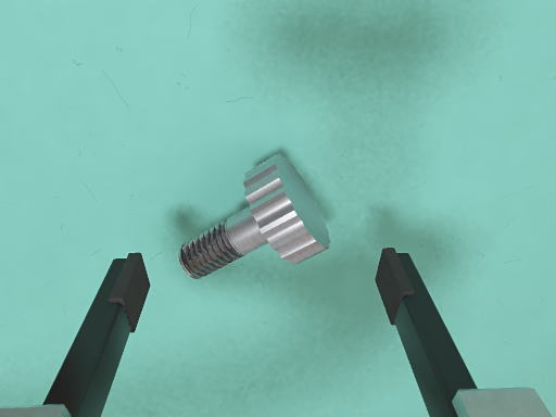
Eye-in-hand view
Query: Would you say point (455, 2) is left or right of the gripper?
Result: Right, judging by the image.
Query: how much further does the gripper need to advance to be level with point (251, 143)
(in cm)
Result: Estimated 5 cm.
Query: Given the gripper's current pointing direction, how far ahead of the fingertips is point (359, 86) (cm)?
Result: Around 5 cm forward.
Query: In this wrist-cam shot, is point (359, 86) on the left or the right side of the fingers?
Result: Right, I think.
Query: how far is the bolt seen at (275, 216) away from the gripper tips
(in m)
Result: About 0.02 m from the bolt seen at (275, 216).
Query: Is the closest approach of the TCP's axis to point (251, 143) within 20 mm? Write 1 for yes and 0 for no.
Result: 0
